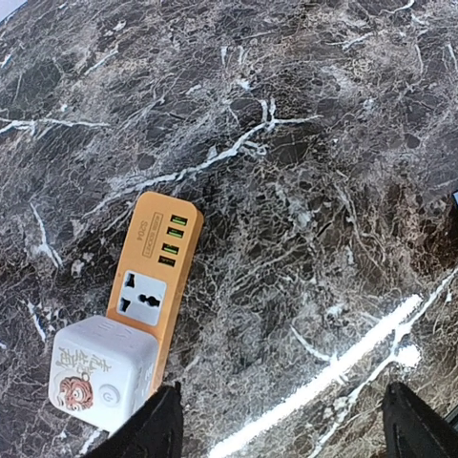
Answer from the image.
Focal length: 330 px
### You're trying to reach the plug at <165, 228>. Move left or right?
left

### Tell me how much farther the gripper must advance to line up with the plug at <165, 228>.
5.8 in

